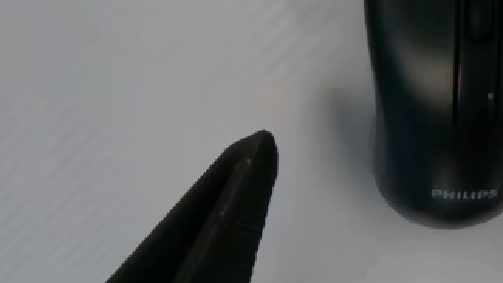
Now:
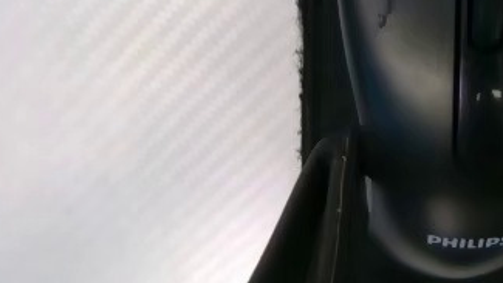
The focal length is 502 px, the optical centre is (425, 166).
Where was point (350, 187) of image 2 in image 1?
on the gripper
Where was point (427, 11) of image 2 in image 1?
moved
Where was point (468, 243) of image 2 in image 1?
moved
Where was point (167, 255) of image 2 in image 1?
out of view
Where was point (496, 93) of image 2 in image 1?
moved
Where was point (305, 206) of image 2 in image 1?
on the gripper
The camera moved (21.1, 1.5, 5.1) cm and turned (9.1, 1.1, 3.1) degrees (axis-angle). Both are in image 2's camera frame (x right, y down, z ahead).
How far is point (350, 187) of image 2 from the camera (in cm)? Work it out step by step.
Match in image 1: it moves with the camera, so can't triangulate
Depth ≈ 10.3 cm
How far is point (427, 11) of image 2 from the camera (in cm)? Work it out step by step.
Match in image 1: it moved, so can't triangulate
Depth ≈ 9.6 cm
